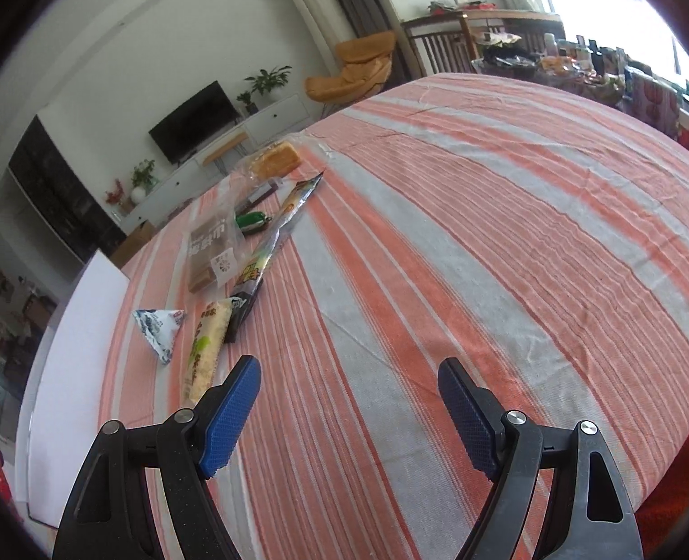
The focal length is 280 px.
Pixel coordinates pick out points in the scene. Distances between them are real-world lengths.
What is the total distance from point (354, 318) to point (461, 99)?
1.352ft

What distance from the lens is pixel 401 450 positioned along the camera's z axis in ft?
0.37

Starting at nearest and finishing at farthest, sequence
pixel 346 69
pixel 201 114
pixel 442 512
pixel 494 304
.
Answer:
pixel 442 512, pixel 494 304, pixel 346 69, pixel 201 114

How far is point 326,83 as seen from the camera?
1755 mm

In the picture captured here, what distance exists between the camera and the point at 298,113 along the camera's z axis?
2.38 metres

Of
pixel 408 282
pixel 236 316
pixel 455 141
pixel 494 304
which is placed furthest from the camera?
pixel 455 141

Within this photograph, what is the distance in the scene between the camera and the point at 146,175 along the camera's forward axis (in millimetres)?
2263

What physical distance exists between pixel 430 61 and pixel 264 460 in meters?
2.50

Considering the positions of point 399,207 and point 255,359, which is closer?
point 255,359

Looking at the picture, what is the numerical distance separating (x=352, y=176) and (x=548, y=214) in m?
0.21

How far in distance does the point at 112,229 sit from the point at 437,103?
3.44 meters

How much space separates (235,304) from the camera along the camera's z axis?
8.55 inches

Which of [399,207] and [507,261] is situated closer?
[507,261]

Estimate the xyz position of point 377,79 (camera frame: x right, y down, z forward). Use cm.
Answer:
(22.0, -135.4, 151.6)

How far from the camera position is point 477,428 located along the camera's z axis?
7.0 centimetres

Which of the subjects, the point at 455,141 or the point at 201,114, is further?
the point at 201,114

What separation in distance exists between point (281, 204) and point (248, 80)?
8.985 ft

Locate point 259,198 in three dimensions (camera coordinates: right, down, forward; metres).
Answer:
(-0.117, -0.112, 0.360)

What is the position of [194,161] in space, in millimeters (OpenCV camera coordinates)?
(-1491, -1178, 2293)

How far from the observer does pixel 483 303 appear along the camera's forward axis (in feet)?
0.48

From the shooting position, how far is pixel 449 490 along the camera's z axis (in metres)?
0.09

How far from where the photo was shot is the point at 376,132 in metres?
0.37

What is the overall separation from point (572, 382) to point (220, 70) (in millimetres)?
3116
